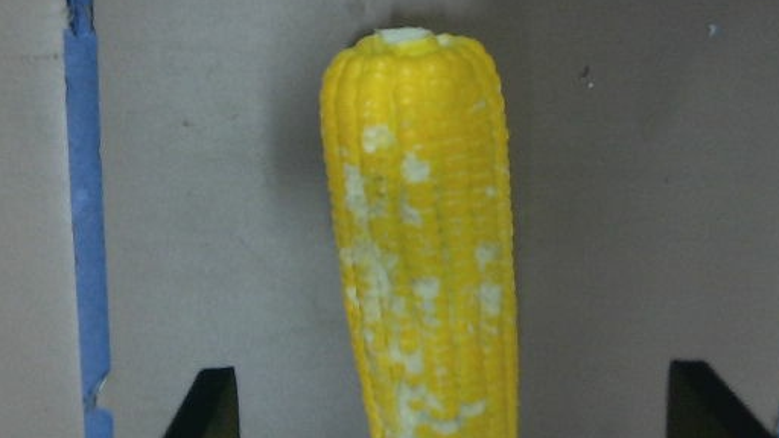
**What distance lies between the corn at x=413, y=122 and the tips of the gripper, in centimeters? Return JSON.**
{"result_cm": 6.0}

